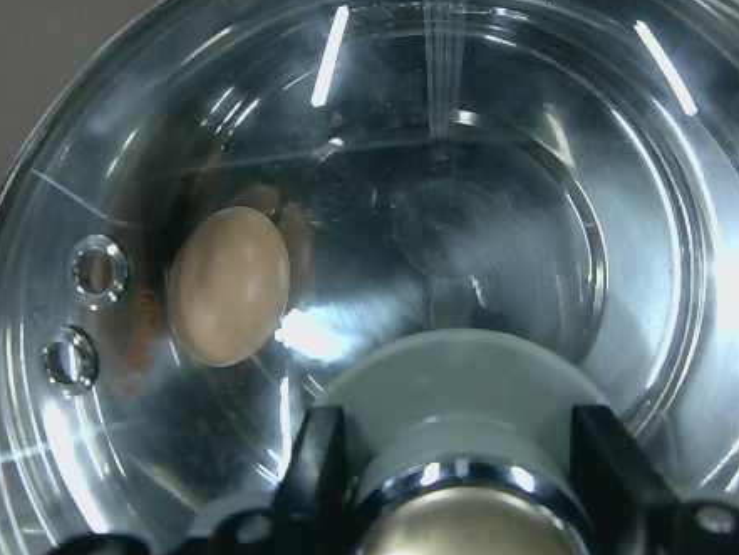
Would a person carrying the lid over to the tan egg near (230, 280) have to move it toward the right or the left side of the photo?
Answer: left
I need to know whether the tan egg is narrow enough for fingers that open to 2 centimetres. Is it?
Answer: No
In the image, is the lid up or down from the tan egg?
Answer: up
